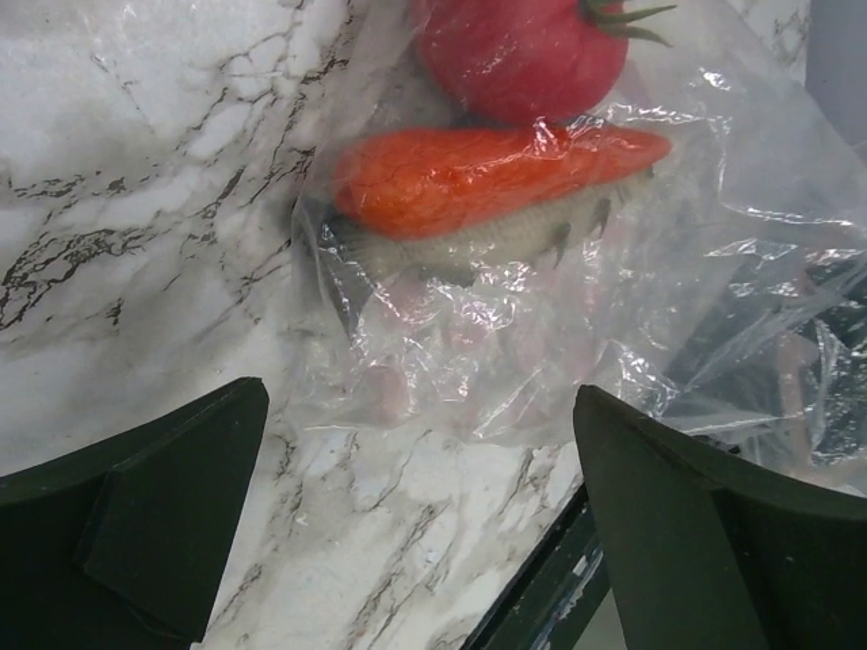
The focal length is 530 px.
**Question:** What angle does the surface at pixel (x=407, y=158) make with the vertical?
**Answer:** 29 degrees

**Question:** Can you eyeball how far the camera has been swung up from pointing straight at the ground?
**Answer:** 45 degrees

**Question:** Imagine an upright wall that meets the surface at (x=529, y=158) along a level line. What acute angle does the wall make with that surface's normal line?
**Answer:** 13 degrees

